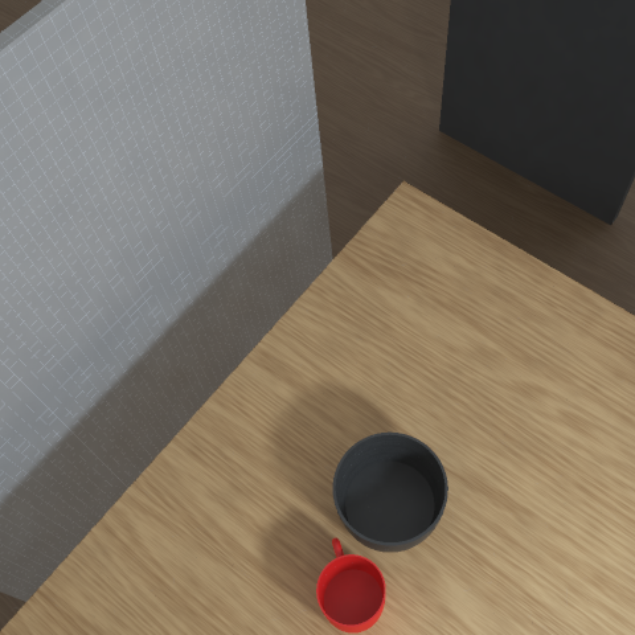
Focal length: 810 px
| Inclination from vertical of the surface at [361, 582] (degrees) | 90 |
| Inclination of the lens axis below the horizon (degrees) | 62 |
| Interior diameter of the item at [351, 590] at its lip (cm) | 8.2 |
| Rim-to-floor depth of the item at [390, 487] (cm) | 8.5 |
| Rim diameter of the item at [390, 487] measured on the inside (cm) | 14.3 |
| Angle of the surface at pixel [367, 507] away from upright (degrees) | 90 |
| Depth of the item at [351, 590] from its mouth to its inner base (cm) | 7.7 |
